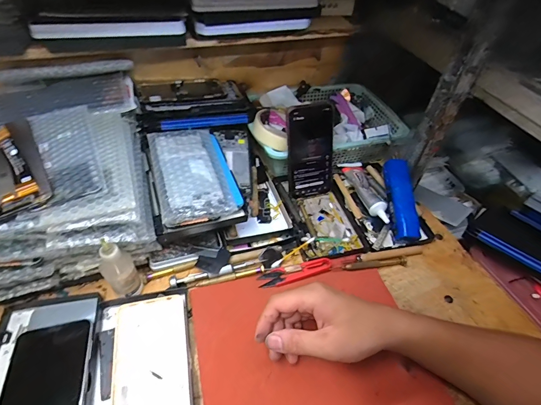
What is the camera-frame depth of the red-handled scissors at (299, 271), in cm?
44.8
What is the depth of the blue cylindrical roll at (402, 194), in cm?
51.6
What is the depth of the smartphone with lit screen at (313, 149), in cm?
52.0
